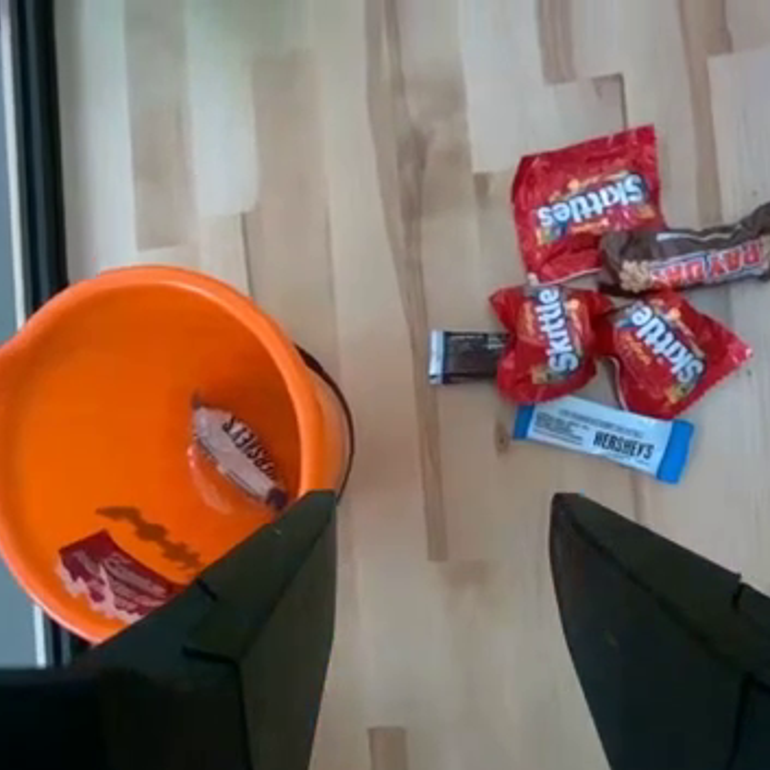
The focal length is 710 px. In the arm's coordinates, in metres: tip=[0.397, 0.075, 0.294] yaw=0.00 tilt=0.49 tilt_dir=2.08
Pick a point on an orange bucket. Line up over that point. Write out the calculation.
Orange bucket: at (147, 426)
Spot straight below the gripper: (537, 473)
Offset right in the image ≈ -0.215 m
Offset up in the image ≈ 0.028 m
Image right, in the arm's axes = (cos(yaw), sin(yaw)) = (cos(0.00), sin(0.00)) = (1.000, 0.000)
Image up, in the arm's axes = (-sin(yaw), cos(yaw)) = (0.000, 1.000)
Move = offset right * image right + offset up * image up = -0.215 * (1.000, 0.000) + 0.028 * (0.000, 1.000) = (-0.215, 0.028) m
Target = tip + move = (0.397, 0.075) + (-0.215, 0.028) = (0.182, 0.103) m
Length of the move = sqrt((-0.215)^2 + 0.028^2) = 0.217 m
Lined up before the move (within 0.02 m)? 0.217 >= 0.02, so no
